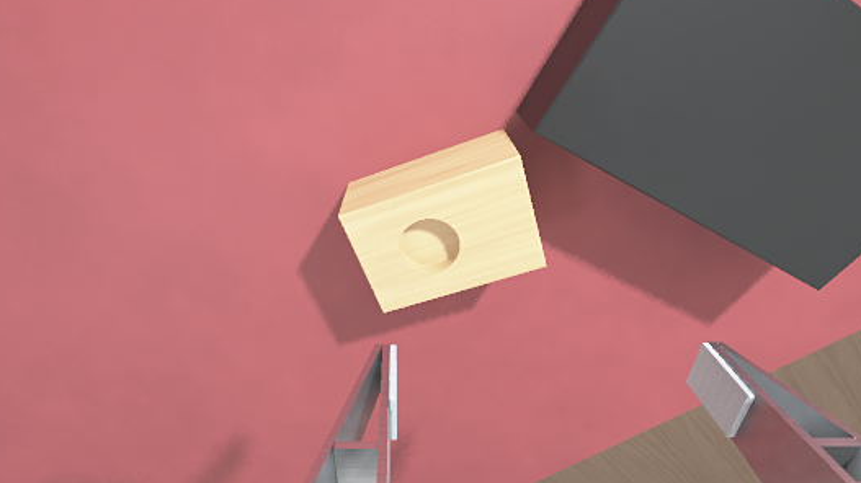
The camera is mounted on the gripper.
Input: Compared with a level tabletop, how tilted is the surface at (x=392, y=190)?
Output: 89 degrees
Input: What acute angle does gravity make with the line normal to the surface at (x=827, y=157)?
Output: 0 degrees
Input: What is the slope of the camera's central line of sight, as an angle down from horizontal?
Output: 63 degrees
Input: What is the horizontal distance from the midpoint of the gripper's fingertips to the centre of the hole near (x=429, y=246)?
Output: 2.5 centimeters
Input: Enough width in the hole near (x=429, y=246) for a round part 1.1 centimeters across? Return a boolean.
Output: True
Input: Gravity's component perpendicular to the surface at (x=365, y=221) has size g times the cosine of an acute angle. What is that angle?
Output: 0 degrees
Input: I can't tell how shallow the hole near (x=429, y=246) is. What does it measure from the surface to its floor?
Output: 0.6 centimeters
